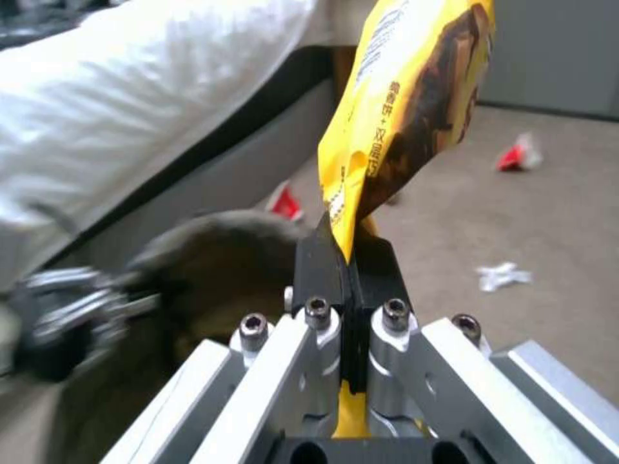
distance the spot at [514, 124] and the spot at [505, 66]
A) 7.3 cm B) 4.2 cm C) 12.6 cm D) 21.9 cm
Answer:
D
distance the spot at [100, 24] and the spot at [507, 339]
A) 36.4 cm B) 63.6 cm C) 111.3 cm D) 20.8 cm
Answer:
C
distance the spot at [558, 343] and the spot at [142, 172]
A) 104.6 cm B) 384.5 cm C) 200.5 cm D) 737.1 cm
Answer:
A
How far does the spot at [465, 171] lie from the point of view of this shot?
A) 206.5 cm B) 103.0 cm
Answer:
B
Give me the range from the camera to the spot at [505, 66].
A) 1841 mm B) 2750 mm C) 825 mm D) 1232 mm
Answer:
D
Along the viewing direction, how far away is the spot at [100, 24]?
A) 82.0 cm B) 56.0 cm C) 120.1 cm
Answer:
A
